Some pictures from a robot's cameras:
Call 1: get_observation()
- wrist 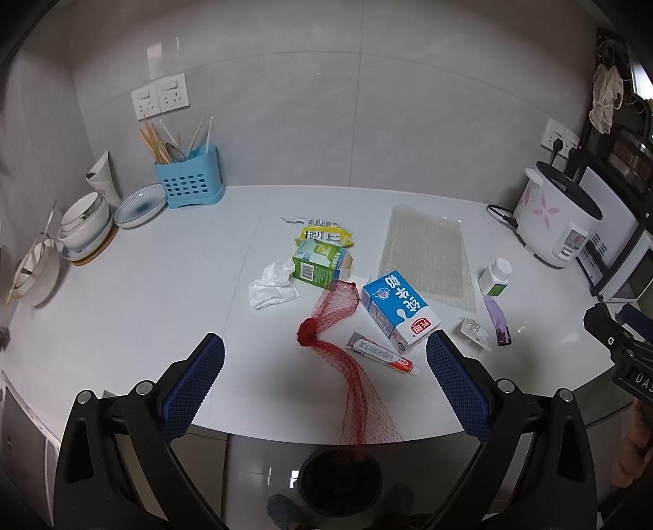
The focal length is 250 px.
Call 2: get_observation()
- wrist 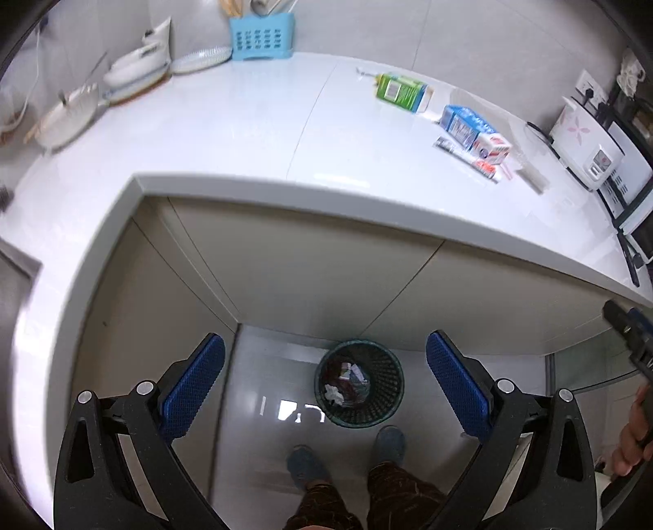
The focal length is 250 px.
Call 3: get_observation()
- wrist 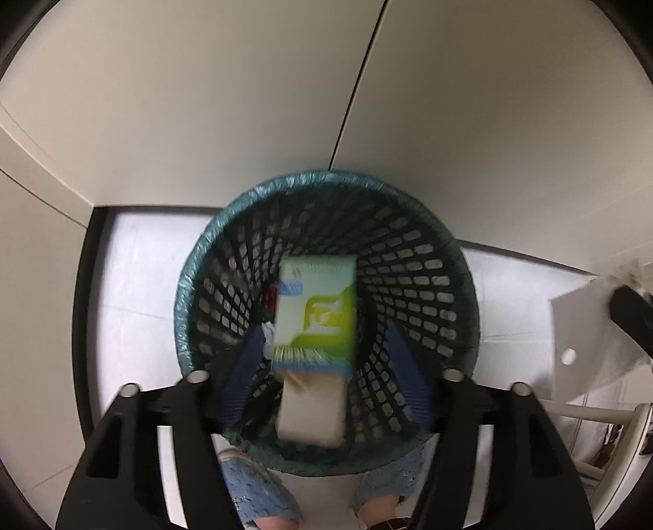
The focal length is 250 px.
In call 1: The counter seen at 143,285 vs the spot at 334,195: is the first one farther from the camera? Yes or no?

No

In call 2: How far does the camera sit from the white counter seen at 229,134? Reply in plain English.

That's 27.4 cm.

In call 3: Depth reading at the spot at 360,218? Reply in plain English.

It's 27.2 cm away.

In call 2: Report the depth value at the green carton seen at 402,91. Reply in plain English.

It's 32.6 cm away.

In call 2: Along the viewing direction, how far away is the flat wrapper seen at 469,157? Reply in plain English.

The flat wrapper seen at 469,157 sits about 28.1 cm away.

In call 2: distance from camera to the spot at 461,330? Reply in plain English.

61.1 cm, roughly.

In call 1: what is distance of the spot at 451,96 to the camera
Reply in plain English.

40.0 cm or so.

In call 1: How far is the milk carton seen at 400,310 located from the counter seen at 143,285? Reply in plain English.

Approximately 46.0 cm.

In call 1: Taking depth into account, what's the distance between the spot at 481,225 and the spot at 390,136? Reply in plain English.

31.3 cm or so.

